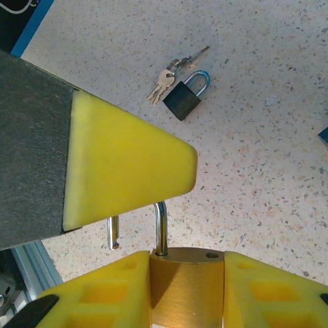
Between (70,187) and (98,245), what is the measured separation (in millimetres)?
245

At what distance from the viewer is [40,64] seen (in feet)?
1.499

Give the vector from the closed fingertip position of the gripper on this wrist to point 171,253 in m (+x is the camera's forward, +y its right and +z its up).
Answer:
(-0.003, -0.006, 0.006)

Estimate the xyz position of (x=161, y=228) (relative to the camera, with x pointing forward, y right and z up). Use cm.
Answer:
(8.7, -0.1, -2.1)

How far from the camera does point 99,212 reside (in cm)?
6.8

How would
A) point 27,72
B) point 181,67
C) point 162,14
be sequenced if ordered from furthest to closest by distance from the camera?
point 162,14 → point 181,67 → point 27,72

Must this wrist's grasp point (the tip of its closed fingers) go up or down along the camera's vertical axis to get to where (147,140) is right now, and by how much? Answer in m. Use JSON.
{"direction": "up", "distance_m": 0.042}

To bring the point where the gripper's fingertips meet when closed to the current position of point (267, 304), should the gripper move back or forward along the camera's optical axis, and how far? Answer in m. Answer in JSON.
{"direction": "back", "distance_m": 0.035}

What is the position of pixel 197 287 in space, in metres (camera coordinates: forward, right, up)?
(0.080, 0.010, -0.038)

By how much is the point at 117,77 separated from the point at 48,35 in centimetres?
21.8

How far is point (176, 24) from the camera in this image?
1.002ft

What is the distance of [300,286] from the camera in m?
0.064

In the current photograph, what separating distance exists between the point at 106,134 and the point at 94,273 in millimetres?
39

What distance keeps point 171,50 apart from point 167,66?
2.0cm

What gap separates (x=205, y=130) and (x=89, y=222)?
19.8cm

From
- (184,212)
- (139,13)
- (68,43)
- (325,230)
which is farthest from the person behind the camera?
(68,43)

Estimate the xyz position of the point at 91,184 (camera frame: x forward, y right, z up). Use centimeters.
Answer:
(6.6, -1.7, -0.5)

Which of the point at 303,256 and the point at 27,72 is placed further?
the point at 303,256

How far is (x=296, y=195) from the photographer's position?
0.193 metres

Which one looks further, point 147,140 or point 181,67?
point 181,67

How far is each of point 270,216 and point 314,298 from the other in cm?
15.0

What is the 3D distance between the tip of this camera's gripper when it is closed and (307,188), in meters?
0.140

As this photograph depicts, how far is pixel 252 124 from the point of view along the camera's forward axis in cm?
22.6

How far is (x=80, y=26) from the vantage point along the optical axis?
16.50 inches

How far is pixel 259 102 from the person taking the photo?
228 millimetres

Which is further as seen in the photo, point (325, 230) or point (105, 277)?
point (325, 230)

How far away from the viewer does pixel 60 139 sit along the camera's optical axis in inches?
2.55
